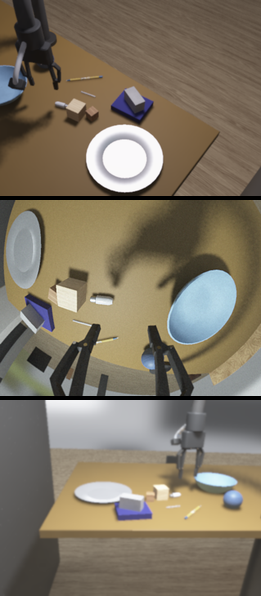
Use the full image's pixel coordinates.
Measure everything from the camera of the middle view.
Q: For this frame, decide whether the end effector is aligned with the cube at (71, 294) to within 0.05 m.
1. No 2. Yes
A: 1. No
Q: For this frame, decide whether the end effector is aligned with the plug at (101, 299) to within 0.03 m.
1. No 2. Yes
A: 1. No
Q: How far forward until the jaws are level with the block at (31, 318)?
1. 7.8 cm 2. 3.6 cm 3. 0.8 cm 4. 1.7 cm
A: 2. 3.6 cm
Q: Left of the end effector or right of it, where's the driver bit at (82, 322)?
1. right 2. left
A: 2. left
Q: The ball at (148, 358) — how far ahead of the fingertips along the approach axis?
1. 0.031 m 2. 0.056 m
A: 1. 0.031 m
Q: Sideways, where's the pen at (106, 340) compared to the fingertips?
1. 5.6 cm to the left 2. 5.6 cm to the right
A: 1. 5.6 cm to the left
